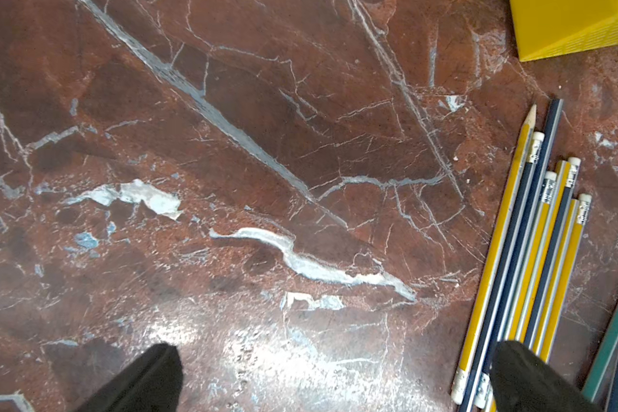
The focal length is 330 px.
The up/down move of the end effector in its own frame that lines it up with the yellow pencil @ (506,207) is 2.2 centimetres down.
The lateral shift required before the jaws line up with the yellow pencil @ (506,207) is 10.9 centimetres to the right.
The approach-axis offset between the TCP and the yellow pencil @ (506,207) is 11.4 centimetres.
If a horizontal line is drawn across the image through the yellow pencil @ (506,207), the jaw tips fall below it.
